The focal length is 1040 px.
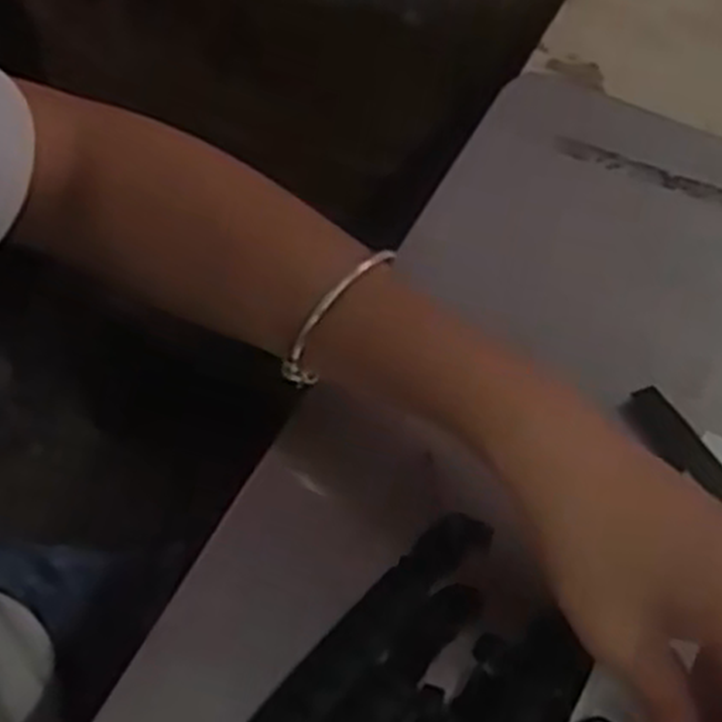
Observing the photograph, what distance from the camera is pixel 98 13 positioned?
641 millimetres

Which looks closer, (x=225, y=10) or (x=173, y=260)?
(x=173, y=260)

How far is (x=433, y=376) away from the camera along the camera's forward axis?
1.064ft

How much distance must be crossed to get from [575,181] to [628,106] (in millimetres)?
56

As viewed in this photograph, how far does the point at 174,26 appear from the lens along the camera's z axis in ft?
2.019

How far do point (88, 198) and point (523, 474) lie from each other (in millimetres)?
194

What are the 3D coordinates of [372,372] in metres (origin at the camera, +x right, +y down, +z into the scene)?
(0.004, 0.004, 0.341)

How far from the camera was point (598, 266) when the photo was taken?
43.4 centimetres

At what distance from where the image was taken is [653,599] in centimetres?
28.7

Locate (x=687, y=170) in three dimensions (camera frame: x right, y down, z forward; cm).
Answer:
(14.6, -8.5, 46.5)

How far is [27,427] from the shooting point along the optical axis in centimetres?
128.0

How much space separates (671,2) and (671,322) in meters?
0.203

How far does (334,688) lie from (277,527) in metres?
0.081

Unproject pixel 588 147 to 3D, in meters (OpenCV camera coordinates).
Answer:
(0.103, -0.096, 0.472)

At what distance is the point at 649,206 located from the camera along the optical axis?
0.455m

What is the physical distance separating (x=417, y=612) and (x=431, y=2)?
32.8cm

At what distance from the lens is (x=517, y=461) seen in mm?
306

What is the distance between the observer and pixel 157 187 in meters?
0.383

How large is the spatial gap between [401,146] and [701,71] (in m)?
0.167
